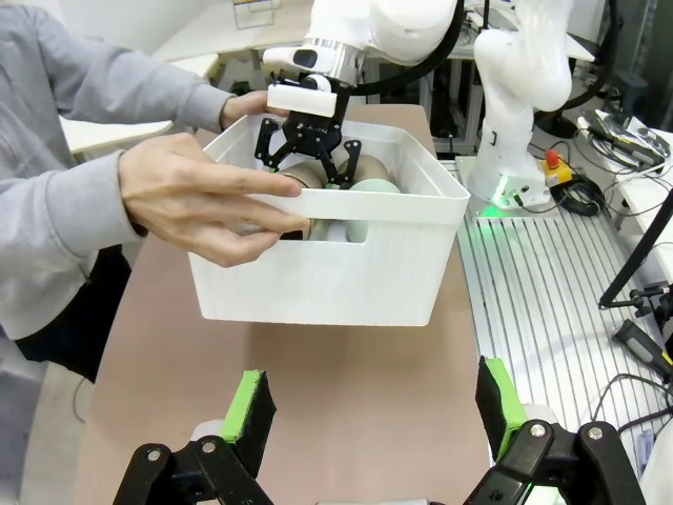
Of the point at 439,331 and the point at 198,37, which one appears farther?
the point at 198,37

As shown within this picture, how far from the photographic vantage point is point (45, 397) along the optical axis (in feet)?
4.554

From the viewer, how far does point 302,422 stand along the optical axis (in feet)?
1.563

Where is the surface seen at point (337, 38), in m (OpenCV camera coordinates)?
(-0.002, -0.278, 0.423)

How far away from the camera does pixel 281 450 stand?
1.487ft

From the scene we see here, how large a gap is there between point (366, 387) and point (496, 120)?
62.1 cm

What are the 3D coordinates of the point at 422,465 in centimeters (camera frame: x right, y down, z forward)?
(10.6, 25.9, 42.8)

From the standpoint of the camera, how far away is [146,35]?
76.26 inches

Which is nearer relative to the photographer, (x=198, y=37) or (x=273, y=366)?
(x=273, y=366)

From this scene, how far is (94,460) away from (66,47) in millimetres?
632

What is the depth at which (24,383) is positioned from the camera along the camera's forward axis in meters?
1.425

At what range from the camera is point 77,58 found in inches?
16.92

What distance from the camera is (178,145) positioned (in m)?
0.253

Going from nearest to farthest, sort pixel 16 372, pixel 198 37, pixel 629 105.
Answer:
pixel 16 372 < pixel 198 37 < pixel 629 105

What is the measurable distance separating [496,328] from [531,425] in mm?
661

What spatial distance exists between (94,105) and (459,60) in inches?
79.98

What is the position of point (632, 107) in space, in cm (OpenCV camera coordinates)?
(249.4, -129.6, 235.6)

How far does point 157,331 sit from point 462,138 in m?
2.133

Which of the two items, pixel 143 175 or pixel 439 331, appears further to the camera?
pixel 439 331

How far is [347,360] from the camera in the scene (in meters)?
0.531

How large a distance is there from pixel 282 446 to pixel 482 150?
762 mm

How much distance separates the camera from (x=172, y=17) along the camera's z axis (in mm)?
2215

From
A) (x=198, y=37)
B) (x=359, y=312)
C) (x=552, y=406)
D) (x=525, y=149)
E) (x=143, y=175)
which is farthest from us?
(x=198, y=37)
